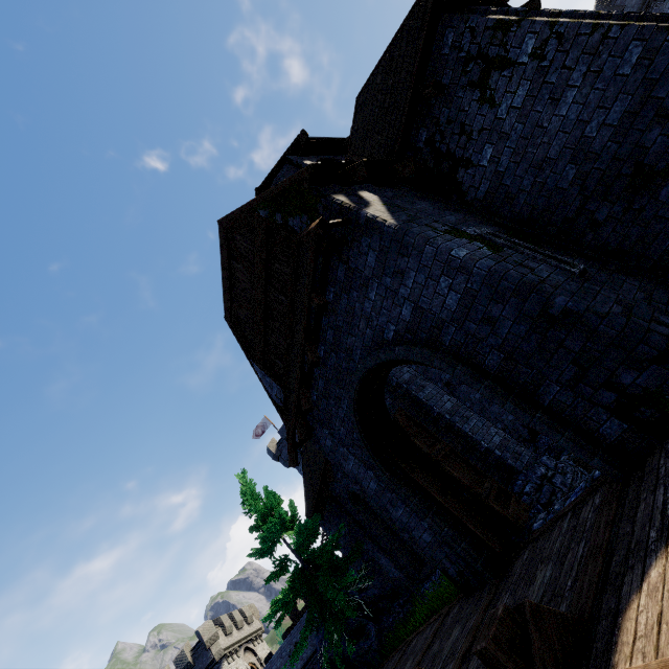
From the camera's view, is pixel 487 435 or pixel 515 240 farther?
pixel 487 435

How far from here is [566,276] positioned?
433 cm

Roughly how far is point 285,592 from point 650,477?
13939 mm

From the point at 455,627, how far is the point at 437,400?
507 centimetres

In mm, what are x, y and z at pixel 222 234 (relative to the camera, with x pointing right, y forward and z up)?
(-2876, 8562, 2555)

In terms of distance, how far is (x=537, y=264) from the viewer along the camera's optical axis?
4.50 m

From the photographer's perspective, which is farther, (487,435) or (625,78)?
(487,435)

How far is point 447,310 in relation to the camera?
482cm

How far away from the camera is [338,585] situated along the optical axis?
1280cm

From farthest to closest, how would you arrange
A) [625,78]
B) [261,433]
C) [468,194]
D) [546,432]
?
[261,433], [468,194], [625,78], [546,432]

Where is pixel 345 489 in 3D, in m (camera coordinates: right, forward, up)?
(0.49, 15.08, -7.00)

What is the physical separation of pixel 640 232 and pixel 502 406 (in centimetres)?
379

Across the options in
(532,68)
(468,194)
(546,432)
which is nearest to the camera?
(546,432)

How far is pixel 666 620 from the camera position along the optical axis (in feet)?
6.68

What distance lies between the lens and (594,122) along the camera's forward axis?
5270 millimetres

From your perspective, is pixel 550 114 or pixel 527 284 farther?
pixel 550 114

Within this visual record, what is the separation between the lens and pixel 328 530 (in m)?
17.9

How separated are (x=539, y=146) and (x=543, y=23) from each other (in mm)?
1754

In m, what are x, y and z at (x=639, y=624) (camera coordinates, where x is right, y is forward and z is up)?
(2.01, 2.21, -1.92)

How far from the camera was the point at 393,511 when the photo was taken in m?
7.59

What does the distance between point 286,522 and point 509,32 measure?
17.0m

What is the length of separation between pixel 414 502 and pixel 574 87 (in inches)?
303

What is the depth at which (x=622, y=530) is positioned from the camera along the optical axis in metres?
3.17
